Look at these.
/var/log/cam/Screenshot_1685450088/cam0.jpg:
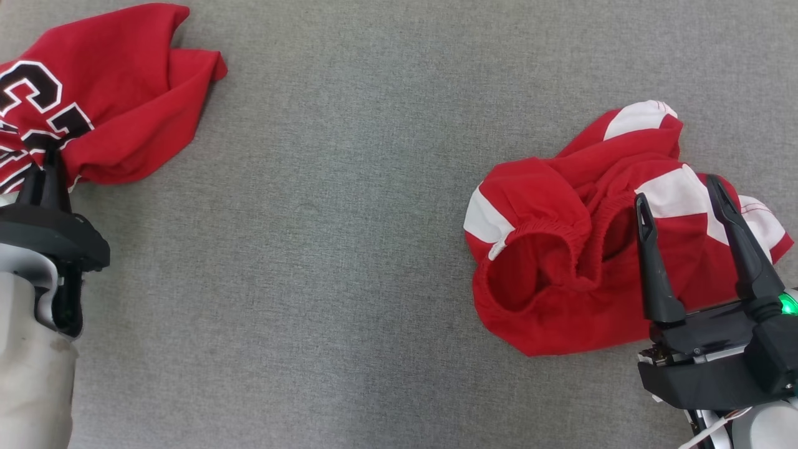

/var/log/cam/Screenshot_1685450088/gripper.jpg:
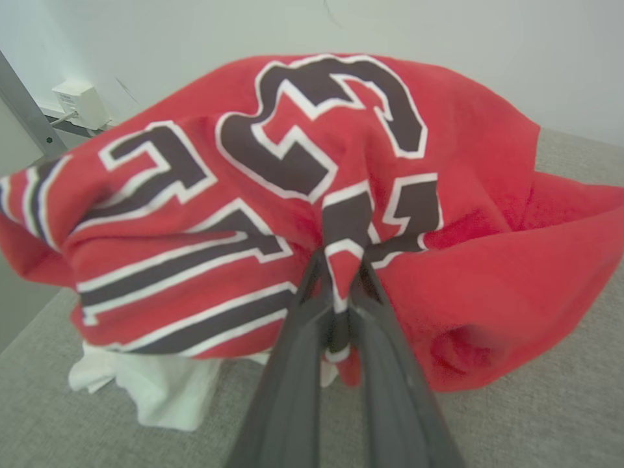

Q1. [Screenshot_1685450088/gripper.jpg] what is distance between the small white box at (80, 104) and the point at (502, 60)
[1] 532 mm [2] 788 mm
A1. [2]

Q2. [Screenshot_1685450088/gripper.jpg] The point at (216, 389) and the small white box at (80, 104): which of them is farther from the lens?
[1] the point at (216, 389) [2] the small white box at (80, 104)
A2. [2]

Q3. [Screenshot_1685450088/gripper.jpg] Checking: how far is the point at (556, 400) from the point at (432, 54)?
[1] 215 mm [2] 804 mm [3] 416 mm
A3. [3]

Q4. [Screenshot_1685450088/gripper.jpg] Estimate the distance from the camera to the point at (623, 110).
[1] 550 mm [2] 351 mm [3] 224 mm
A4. [2]

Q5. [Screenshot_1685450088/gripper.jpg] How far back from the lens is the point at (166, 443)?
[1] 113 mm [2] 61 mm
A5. [1]

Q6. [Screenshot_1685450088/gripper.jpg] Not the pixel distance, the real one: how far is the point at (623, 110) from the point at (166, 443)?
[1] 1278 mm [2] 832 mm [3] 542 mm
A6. [3]

